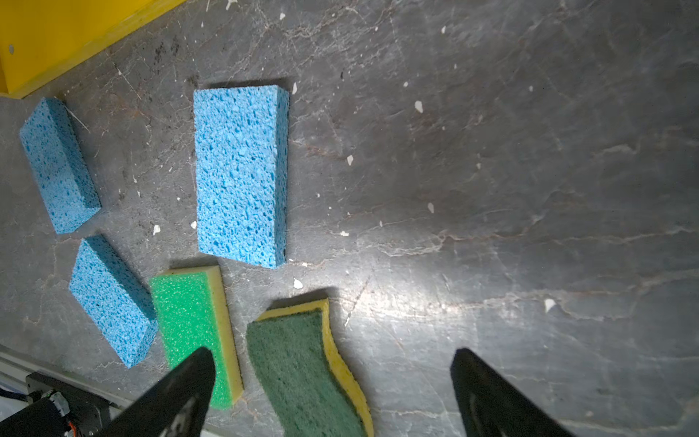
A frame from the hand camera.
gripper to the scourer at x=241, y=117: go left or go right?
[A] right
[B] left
B
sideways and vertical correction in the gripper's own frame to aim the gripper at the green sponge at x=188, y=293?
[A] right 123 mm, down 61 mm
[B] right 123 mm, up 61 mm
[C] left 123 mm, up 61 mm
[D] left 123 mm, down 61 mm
D
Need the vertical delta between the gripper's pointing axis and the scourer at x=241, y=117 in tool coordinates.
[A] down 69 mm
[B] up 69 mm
B
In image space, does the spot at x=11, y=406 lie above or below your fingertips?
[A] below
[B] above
A
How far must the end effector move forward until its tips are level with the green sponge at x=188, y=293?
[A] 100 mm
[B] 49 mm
A
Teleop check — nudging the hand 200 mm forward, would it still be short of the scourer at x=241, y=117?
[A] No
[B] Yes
A
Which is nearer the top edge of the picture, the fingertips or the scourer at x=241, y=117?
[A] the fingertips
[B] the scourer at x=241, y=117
B
